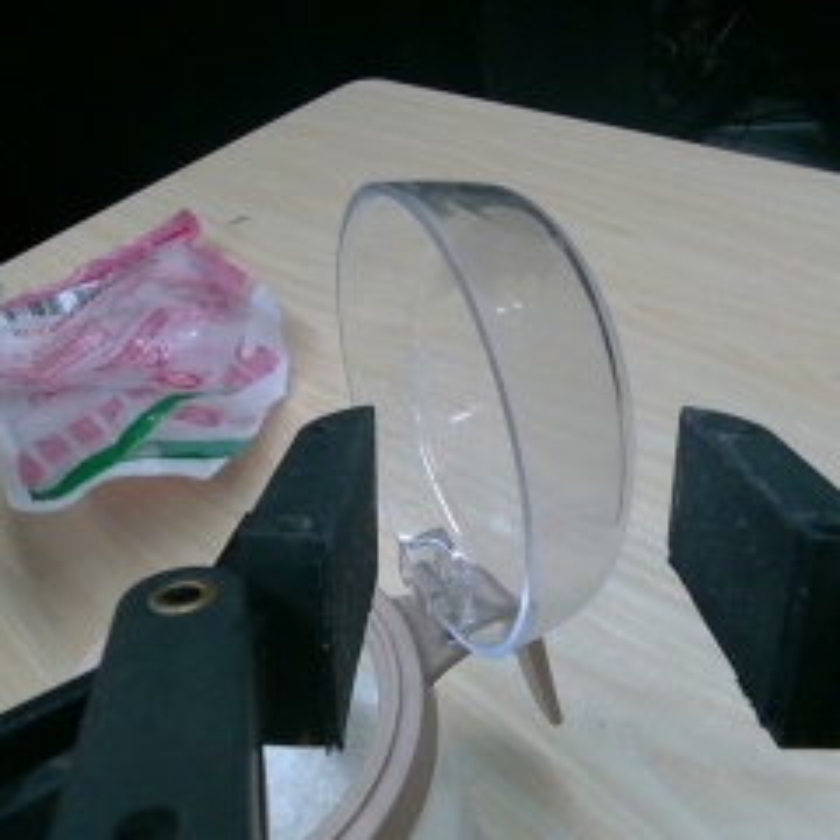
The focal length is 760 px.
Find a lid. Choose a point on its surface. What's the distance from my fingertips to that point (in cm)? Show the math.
Where the fingertips would meet: pixel (521, 463), depth ~ 11.2 cm
Lid: pixel (495, 509), depth ~ 15.5 cm
Forward = object depth - fingertip depth = 15.5 - 11.2 = 4.3 cm
Right of the fingertips ~ -0.2 cm
Down from the fingertips ~ 1.2 cm
Straight-line distance = sqrt(forward**2 + right**2 + down**2) = sqrt(4.3**2 + (-0.2)**2 + 1.2**2) = 4.5 cm
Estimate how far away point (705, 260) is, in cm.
39.8
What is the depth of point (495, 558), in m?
0.151
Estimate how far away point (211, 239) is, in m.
0.485
